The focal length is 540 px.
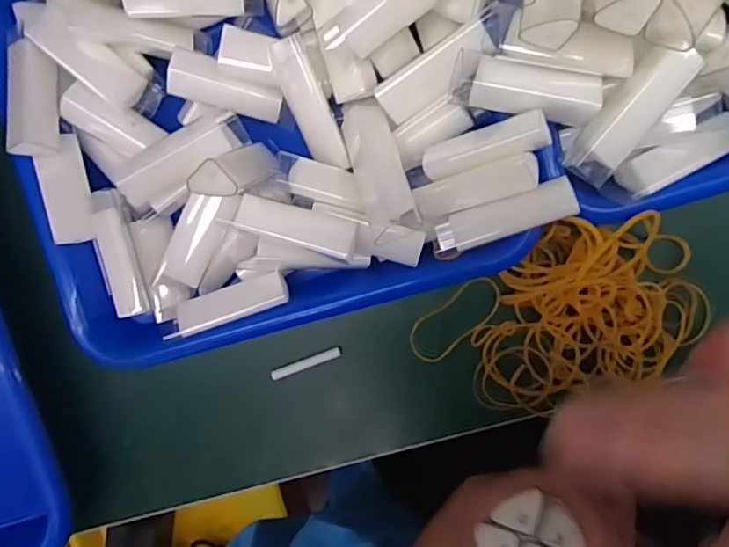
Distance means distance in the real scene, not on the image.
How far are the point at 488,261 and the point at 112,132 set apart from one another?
0.198 meters

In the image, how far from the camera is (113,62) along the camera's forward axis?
27.0 centimetres

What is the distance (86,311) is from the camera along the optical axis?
28.1cm

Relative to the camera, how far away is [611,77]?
23.3cm

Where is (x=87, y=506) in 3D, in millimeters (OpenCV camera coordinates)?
(-158, 133, 308)

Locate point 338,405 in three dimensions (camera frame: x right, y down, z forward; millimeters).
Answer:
(-22, 109, 445)

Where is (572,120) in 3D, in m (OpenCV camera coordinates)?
(0.096, -0.070, 0.248)

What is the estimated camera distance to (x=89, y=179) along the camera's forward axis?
28.2 centimetres

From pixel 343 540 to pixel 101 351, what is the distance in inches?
6.20

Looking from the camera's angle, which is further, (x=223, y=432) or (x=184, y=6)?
(x=223, y=432)

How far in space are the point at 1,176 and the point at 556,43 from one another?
0.964ft

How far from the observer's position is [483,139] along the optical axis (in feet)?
0.795

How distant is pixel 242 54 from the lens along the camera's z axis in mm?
255

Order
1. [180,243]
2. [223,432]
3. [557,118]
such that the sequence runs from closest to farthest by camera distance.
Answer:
1. [557,118]
2. [180,243]
3. [223,432]

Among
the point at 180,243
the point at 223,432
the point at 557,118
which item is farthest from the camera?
the point at 223,432

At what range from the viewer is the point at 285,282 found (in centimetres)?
28.3

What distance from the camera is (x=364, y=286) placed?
274 millimetres

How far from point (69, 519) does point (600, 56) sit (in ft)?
1.165

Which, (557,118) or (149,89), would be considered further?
(149,89)

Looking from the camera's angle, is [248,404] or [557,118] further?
[248,404]

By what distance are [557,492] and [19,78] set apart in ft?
0.998

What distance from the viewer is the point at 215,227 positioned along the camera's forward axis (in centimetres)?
26.8

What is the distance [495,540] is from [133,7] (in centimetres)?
28.0
